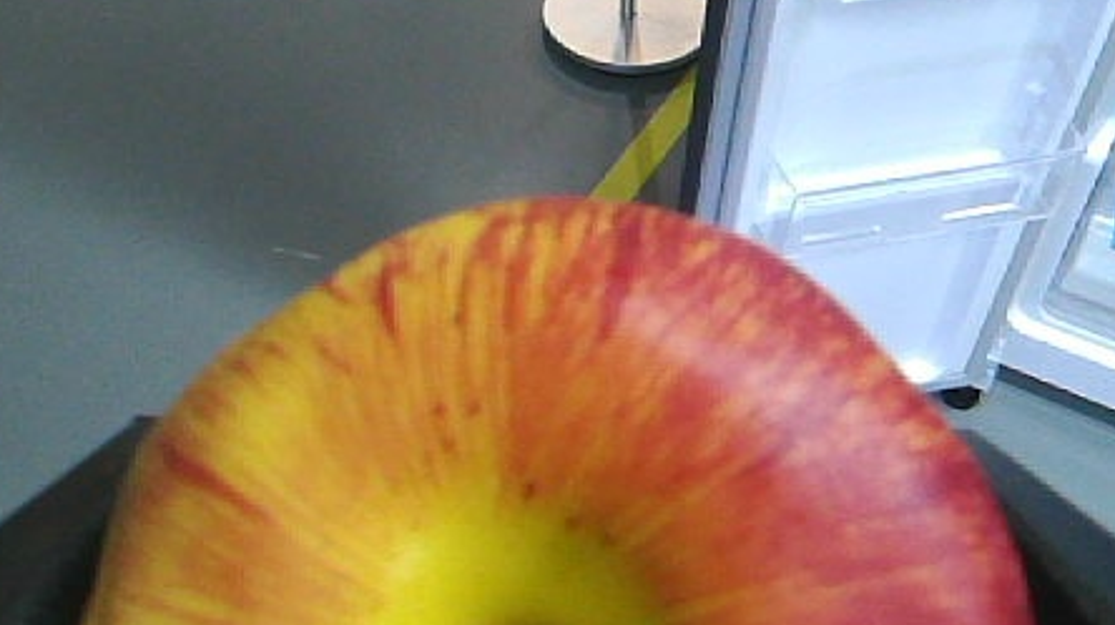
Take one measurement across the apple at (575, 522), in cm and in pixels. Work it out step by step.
Actual span ≈ 6.3 cm
Opposite edges: (114, 522), (1003, 522)
Span in the image = 1003 - 114 = 889 px
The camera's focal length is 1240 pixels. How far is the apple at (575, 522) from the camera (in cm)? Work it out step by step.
Distance = focal length · actual span / span in the image = 1240 · 6.3 / 889 = 8.8 cm
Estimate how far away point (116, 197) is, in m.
1.710
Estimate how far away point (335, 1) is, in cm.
206.0
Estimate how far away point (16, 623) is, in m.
0.081
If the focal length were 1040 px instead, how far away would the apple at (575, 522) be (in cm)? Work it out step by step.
Distance = focal length · actual span / span in the image = 1040 · 6.3 / 889 = 7.4 cm
